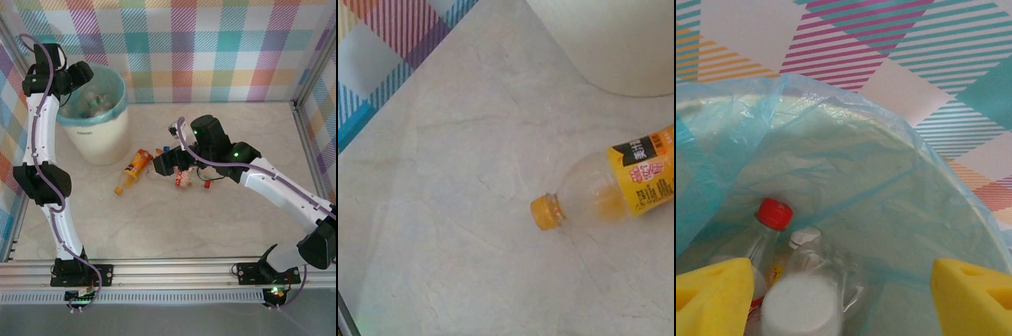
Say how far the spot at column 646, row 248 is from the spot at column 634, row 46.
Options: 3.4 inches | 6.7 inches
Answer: 6.7 inches
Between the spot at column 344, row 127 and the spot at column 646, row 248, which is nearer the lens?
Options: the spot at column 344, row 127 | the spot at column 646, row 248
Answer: the spot at column 646, row 248
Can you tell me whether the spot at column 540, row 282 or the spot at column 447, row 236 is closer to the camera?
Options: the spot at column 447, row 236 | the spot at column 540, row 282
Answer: the spot at column 540, row 282
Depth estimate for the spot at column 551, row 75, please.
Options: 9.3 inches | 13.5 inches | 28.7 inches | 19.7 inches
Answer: 19.7 inches
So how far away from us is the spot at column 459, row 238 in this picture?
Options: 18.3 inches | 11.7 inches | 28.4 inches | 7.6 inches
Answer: 18.3 inches
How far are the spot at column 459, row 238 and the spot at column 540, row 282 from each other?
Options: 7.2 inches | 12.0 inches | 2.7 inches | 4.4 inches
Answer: 4.4 inches
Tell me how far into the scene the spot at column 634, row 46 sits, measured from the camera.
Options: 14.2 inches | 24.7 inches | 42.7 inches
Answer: 14.2 inches
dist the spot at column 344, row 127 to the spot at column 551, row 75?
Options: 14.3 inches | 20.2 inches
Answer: 14.3 inches
